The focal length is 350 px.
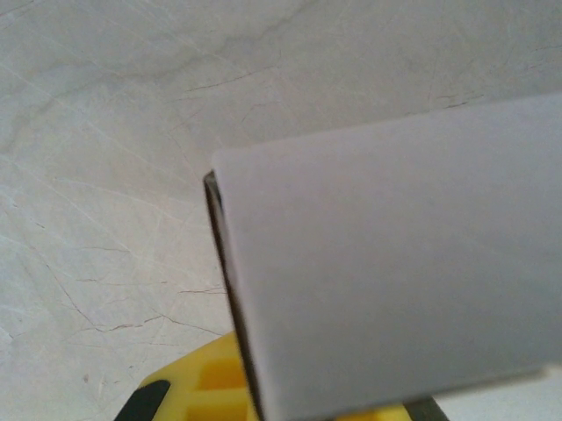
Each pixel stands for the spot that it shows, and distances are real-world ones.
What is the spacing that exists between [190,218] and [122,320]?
2.53 inches

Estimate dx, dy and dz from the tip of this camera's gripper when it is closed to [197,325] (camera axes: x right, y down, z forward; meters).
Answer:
(-0.040, 0.022, 0.080)

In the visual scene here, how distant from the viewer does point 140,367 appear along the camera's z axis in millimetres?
177

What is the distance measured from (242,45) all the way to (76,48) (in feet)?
0.260

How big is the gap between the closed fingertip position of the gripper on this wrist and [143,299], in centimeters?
10.5

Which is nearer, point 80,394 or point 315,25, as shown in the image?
point 315,25

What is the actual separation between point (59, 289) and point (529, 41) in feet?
0.826

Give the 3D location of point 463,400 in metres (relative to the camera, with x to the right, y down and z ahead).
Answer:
(0.093, 0.094, 0.169)

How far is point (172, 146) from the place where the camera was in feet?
0.537

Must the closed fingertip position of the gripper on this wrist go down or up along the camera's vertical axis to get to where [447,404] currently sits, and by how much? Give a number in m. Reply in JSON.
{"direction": "down", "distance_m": 0.061}

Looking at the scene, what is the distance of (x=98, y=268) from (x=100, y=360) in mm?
49

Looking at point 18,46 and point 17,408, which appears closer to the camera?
point 18,46

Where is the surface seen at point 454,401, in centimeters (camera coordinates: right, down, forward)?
(8.9, 9.4, 17.0)

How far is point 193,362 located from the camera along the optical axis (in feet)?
0.228

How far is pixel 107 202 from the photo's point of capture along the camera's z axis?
0.169 m

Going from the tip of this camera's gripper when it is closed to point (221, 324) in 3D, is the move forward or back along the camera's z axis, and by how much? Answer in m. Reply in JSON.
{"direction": "forward", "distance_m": 0.079}

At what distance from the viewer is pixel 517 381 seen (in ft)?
0.549

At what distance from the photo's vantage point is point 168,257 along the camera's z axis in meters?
0.170

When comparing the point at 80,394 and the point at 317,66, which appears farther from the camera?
the point at 80,394

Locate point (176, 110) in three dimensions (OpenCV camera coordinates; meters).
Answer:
(-0.047, -0.048, 0.162)

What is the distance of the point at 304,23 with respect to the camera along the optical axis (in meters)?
0.155

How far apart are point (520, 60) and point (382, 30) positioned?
62 mm

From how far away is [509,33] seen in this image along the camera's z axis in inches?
5.92

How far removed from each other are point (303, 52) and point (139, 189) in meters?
0.101

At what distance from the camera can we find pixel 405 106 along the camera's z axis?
0.512 feet
